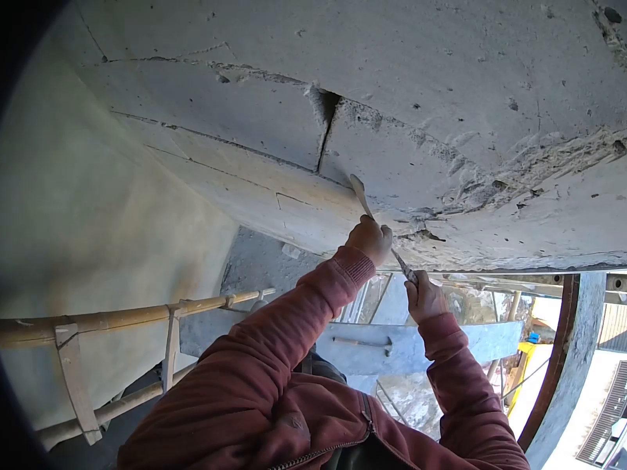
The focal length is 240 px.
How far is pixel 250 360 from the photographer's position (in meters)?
0.23

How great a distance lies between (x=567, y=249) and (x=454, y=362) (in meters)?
0.27

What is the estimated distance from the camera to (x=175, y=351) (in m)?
0.72

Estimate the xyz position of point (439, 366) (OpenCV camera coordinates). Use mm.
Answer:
(208, 229, 328)

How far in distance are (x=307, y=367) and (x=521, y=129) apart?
61.0 cm

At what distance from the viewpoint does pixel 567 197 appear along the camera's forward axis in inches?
5.56

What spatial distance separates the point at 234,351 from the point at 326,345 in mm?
1011

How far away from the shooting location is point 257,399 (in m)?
0.18

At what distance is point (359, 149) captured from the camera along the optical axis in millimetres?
279

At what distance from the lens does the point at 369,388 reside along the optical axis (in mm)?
1920

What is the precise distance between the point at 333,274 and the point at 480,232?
0.830ft

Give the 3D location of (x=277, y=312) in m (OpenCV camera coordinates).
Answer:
(-0.049, 0.101, 0.306)

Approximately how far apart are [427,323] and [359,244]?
0.618 ft

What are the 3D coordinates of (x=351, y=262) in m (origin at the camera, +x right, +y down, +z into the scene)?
(0.054, 0.039, 0.341)

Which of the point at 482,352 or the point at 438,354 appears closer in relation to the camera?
the point at 438,354

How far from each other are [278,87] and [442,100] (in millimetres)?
159

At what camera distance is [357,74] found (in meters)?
0.16

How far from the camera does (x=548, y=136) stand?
4.32 inches

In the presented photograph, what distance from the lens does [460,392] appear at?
269 mm
